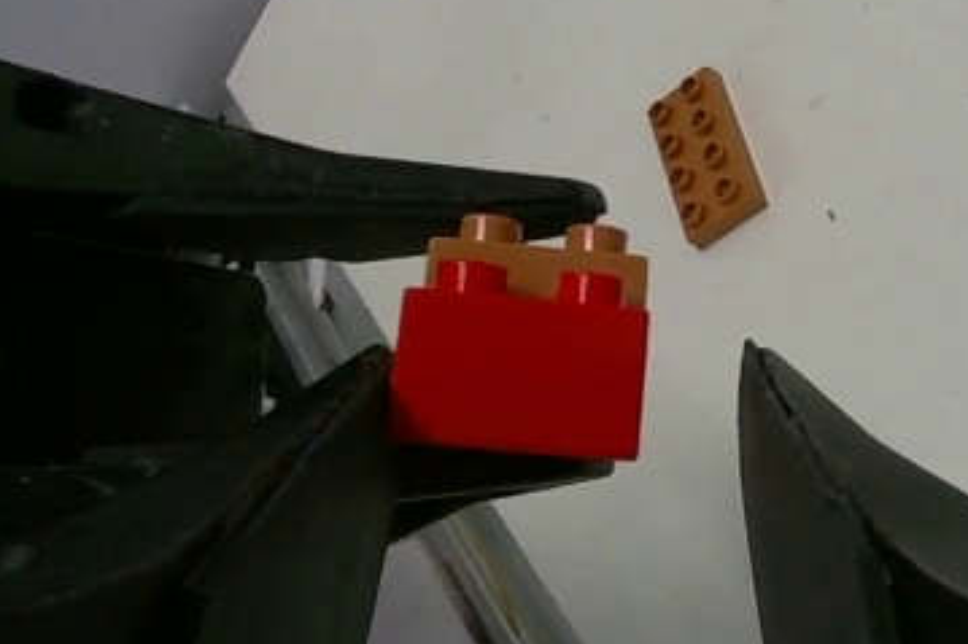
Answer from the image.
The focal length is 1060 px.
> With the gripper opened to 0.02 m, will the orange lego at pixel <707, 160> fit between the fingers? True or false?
false
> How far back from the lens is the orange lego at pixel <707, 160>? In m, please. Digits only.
0.385
